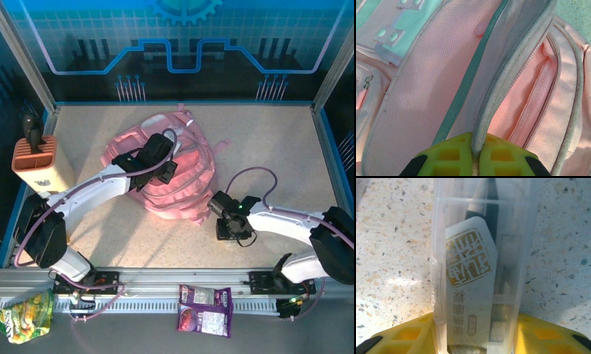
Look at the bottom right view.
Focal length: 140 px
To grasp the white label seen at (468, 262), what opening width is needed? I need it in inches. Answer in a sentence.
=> I'd put it at 0.9 in.
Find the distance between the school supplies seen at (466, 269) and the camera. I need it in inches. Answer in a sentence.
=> That's 2.6 in.
